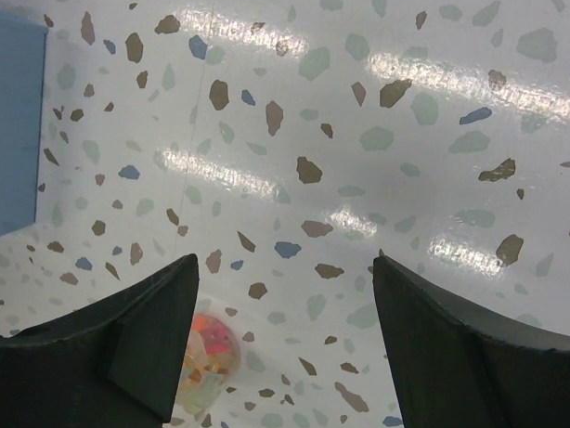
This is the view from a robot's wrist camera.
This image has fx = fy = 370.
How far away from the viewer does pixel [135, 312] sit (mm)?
89 mm
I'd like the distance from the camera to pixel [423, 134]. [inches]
8.3 in
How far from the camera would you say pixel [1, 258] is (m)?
0.352 m
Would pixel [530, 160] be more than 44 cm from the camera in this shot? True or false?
False
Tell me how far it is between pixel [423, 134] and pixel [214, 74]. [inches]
5.4 in
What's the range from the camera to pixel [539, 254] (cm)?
20.6 cm
